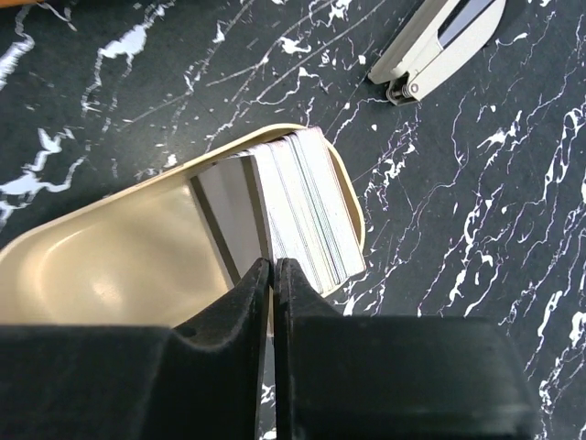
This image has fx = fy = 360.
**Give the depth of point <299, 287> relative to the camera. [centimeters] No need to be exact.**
10cm

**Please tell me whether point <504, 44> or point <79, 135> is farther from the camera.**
point <504, 44>

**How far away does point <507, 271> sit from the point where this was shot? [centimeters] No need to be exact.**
33cm

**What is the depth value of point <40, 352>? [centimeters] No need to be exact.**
3cm

